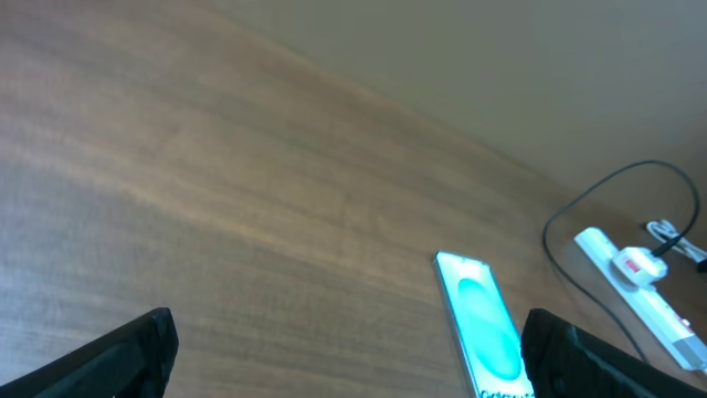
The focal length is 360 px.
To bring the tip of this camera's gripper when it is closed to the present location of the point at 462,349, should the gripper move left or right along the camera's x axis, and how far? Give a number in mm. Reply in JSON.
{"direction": "right", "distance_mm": 90}

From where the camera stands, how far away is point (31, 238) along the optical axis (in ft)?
0.663

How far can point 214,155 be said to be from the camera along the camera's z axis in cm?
31.7

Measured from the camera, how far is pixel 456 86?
1.896 feet

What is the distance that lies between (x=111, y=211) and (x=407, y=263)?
0.784ft

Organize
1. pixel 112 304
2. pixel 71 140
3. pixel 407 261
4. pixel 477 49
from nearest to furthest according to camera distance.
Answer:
1. pixel 112 304
2. pixel 71 140
3. pixel 407 261
4. pixel 477 49

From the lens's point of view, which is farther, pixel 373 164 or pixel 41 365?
pixel 373 164

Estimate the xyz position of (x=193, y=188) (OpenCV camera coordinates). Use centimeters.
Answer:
(-12.6, -0.9, 28.2)

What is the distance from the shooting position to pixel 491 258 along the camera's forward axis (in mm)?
408

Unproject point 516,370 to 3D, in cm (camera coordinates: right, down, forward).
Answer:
(13.3, 14.0, 29.2)

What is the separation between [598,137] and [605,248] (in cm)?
22.0

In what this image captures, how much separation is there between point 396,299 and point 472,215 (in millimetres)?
207

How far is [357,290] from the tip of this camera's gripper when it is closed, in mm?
194

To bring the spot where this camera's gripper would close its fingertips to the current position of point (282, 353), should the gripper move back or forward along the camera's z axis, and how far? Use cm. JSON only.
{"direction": "forward", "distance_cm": 12.8}

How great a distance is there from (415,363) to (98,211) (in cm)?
24.2

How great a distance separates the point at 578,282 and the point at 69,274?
1.726 feet

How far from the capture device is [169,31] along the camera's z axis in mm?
428

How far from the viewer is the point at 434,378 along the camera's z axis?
26.1cm

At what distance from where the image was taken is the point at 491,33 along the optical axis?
0.523 meters

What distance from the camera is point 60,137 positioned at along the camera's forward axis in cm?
25.7

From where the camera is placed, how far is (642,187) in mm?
707

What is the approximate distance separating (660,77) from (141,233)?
73.6 centimetres

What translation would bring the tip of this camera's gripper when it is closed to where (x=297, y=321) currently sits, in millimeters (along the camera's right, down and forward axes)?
(-37, 49, 148)

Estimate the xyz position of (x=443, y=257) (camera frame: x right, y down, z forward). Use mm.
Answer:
(88, 56, 355)

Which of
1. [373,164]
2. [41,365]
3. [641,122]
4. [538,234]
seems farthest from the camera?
[641,122]

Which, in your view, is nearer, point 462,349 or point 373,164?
point 462,349
